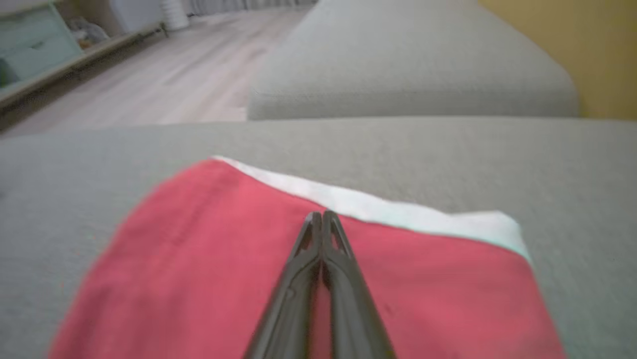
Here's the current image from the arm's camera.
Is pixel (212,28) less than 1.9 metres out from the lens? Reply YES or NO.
NO
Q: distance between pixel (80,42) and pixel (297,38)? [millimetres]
My estimate is 2235 millimetres.
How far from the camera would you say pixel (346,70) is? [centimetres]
Close to 40 centimetres.
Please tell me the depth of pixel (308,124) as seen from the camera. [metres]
I'd estimate 0.25 metres.
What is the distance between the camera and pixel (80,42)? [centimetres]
Looks like 171 centimetres.
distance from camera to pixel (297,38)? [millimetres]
About 532 millimetres.
